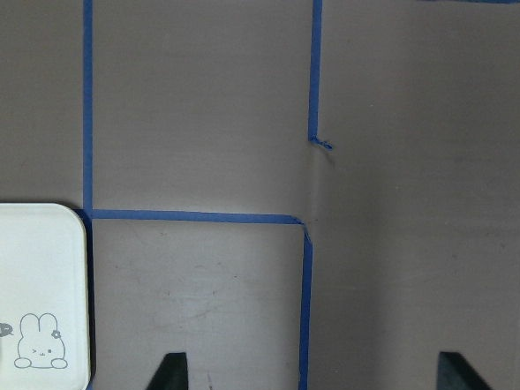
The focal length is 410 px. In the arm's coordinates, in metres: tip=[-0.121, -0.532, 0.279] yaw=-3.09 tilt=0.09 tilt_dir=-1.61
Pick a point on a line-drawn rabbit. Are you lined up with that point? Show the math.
Line-drawn rabbit: at (40, 346)
Where the gripper would land: (296, 259)
Gap right in the picture ≈ -0.286 m
Gap up in the picture ≈ -0.092 m
Picture right, in the arm's axes = (cos(yaw), sin(yaw)) = (cos(-3.09), sin(-3.09)) = (-0.999, -0.052)
Picture up, in the arm's axes = (-sin(yaw), cos(yaw)) = (0.052, -0.999)
Move = gap right × picture right + gap up × picture up = -0.286 × (-0.999, -0.052) + (-0.092) × (0.052, -0.999) = (0.281, 0.107) m
New position = tip + move = (-0.121, -0.532) + (0.281, 0.107) = (0.160, -0.425) m
Distance to move = √(0.281² + 0.107²) = 0.301 m
Lined up (within 0.02 m)? 0.301 ≥ 0.02, so no
